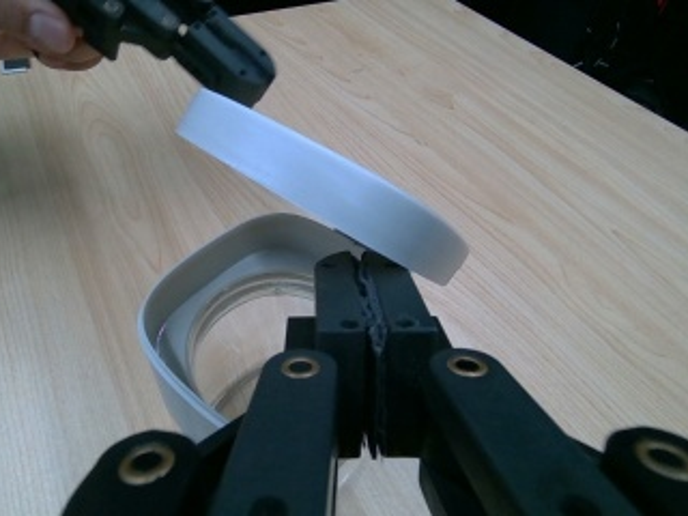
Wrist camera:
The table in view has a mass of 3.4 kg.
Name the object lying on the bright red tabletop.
The tabletop isn't red but light wood-grained, and an open container with a grey rim is on it.
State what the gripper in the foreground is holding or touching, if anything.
The tips of its closed jaws appear to be touching the underside of a tilted pale grey lid.
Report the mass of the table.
3.4 kg
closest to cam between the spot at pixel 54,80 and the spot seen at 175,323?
the spot seen at 175,323
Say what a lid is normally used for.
Covering or closing a container
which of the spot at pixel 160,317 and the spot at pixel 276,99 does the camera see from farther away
the spot at pixel 276,99
